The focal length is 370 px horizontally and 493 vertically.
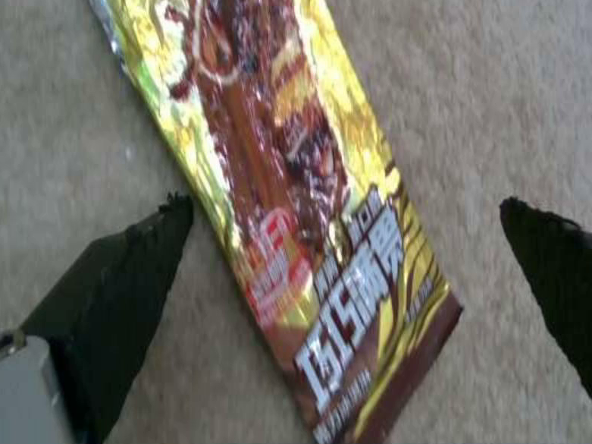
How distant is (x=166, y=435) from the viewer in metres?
0.104

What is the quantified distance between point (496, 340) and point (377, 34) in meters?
0.117

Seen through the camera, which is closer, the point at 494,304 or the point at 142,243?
the point at 142,243

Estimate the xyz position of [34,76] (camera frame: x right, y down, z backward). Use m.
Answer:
(-0.069, -0.029, -0.101)

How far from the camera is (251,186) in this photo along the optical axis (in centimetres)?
11.6

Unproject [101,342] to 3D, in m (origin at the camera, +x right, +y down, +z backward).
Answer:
(-0.039, 0.018, -0.077)

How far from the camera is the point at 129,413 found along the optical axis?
103 millimetres

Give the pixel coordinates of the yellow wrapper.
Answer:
(288,184)

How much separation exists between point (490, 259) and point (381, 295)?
0.239 feet

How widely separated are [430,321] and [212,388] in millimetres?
82

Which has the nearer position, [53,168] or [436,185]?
[53,168]

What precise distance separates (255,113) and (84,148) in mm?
48

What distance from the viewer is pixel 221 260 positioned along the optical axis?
11.7cm

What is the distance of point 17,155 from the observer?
0.319 ft

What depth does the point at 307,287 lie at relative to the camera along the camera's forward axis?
120 millimetres

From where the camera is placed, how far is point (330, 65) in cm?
13.2

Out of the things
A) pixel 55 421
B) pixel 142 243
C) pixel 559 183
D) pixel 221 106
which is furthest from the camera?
pixel 559 183

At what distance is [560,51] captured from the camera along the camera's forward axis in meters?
0.227
